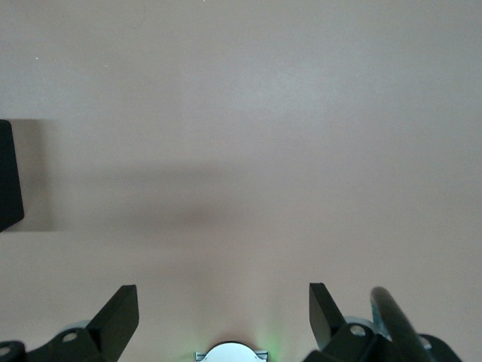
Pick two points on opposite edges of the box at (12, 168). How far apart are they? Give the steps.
Real span: about 20.4 cm
Opposite edges: (12, 130), (12, 225)
Apparent span = 225 - 130 = 95 px
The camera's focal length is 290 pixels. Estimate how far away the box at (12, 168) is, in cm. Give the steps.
Distance = focal length * real span / apparent span = 290 * 20.4 / 95 = 62.3 cm
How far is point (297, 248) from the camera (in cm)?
68.5
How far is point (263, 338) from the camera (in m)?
0.73
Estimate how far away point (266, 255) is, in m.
0.69
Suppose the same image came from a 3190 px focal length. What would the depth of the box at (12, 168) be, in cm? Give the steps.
Distance = focal length * real span / apparent span = 3190 * 20.4 / 95 = 685.0 cm
